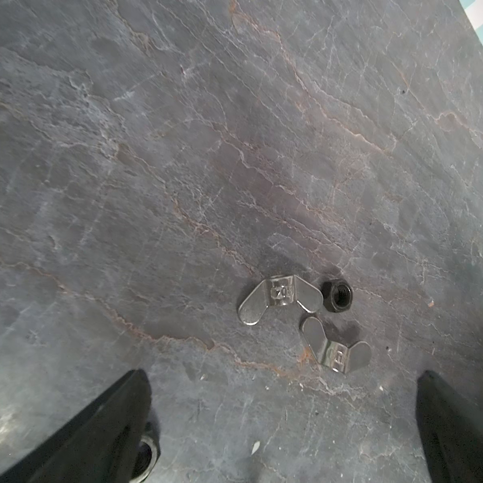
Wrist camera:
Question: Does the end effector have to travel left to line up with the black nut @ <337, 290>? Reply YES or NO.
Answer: NO

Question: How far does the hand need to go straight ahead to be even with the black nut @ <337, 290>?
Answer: around 10 centimetres

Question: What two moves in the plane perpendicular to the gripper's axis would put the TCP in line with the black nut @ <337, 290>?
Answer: right: 5 centimetres, down: 4 centimetres

